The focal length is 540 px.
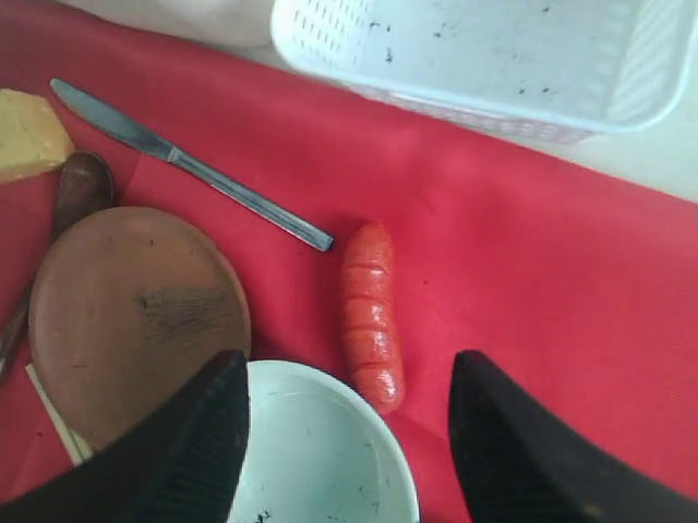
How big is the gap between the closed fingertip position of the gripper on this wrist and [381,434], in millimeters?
126

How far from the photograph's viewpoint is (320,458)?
29.3cm

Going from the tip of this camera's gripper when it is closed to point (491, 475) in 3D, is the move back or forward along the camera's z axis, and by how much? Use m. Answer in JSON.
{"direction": "back", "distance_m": 0.027}

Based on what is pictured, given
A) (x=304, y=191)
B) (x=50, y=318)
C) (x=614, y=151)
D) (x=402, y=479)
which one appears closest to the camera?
(x=402, y=479)

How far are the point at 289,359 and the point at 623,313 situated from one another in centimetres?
17.0

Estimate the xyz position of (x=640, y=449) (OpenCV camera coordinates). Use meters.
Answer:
(0.135, 0.097, 0.250)

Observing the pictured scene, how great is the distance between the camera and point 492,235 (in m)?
0.266

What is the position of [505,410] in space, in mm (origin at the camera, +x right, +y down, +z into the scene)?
(26, 28, 90)

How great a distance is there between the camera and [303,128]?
0.960ft

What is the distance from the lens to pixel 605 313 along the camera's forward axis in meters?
0.253

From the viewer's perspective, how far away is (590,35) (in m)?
0.258

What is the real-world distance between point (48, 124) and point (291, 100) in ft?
0.516

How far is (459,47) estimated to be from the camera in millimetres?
275

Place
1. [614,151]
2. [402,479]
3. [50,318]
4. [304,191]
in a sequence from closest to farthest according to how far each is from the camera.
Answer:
1. [402,479]
2. [614,151]
3. [304,191]
4. [50,318]

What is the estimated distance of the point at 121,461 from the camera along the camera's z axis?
7.4 cm

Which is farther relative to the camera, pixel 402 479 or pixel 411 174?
pixel 411 174

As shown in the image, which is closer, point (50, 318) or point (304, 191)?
point (304, 191)

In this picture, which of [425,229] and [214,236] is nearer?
[425,229]

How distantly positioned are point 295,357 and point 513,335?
0.117m

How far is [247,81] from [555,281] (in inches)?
7.65

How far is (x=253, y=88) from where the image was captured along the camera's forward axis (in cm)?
30.0

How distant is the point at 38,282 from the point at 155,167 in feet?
0.332

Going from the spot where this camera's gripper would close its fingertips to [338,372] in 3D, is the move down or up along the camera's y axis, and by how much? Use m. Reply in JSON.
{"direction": "down", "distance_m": 0.038}

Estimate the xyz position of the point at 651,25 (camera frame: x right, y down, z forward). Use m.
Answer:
(0.123, -0.086, 0.219)

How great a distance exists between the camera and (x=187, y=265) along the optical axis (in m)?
0.310

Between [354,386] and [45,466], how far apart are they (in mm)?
223

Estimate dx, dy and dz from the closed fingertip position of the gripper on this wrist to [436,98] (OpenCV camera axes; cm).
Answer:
(3.2, -8.6, 7.8)
